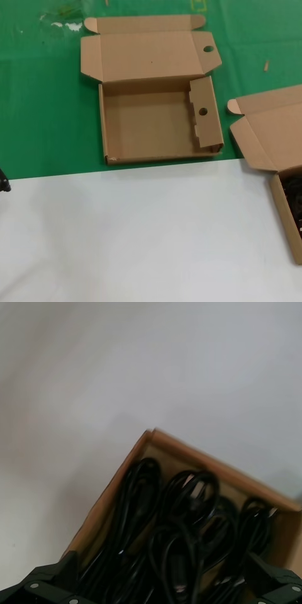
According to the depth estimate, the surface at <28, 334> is 30.5 centimeters from the camera.
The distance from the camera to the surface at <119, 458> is 29.8 centimeters.
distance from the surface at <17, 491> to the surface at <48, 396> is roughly 11.8 centimeters
